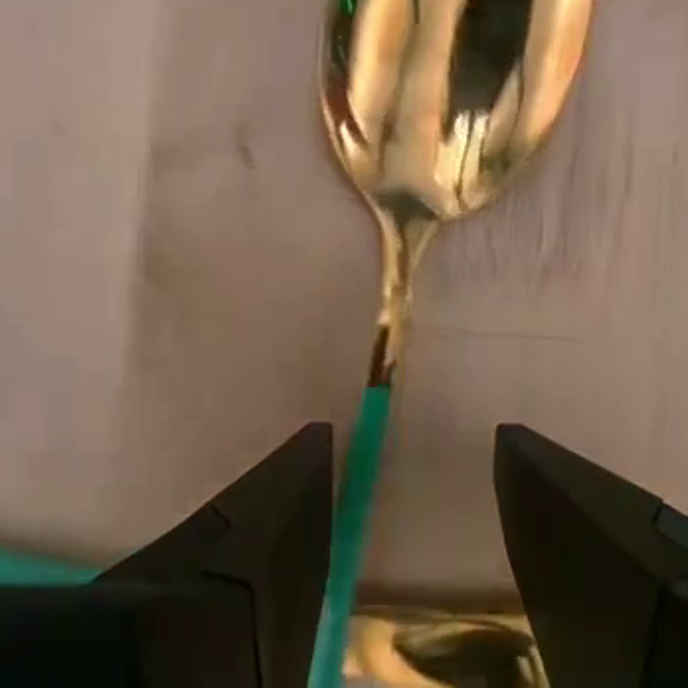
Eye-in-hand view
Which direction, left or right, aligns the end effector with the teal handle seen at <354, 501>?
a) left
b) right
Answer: a)
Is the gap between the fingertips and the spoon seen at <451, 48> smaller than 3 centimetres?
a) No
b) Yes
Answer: a)
